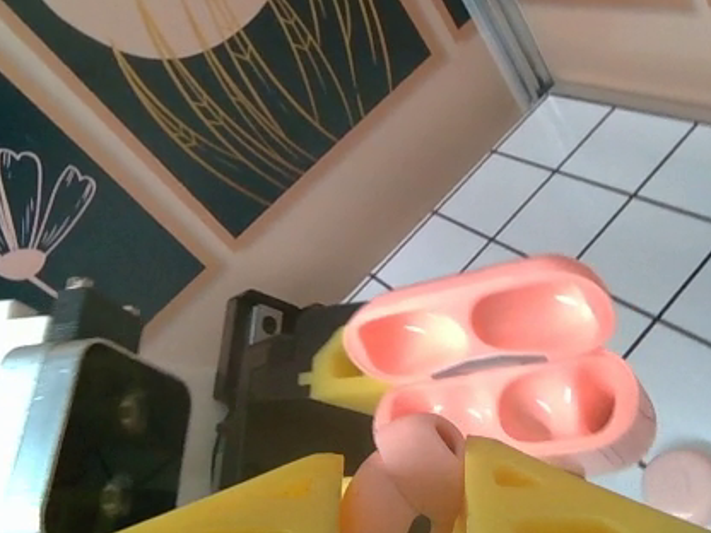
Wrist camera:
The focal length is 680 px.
(1) Measure the pale pink earbud at (404, 504) to the case at (506, 366), straight line. In millimeters, please.
Solution: 67
(2) Measure pixel (428, 492) to the pink disc at (681, 482), straight line. In millimeters, please.
Solution: 391
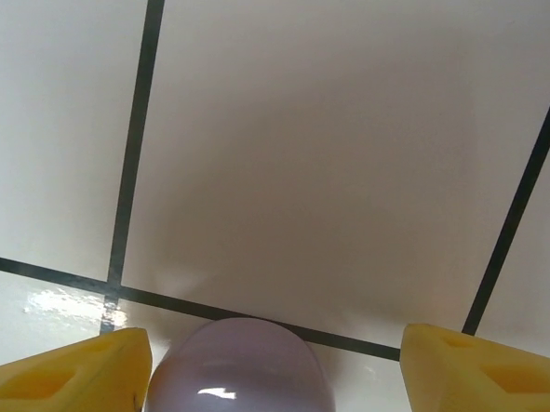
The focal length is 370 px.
(3) Measure the purple case at (240, 378) to pixel (394, 156), straight line. In millimeters, please.
Solution: 66
(4) Measure pixel (13, 269) to pixel (429, 320), straight line. In millimeters, please.
Solution: 117
